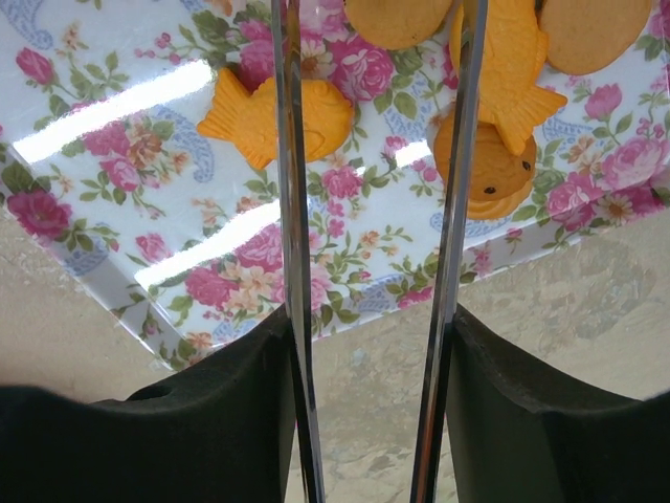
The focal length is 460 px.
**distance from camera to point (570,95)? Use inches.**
about 7.4 inches

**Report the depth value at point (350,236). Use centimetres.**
about 23.0 centimetres

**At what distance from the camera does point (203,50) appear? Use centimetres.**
about 18.6 centimetres

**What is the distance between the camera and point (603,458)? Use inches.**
about 1.7 inches

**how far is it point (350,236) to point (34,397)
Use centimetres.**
about 19.6 centimetres

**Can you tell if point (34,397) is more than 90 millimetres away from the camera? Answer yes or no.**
no

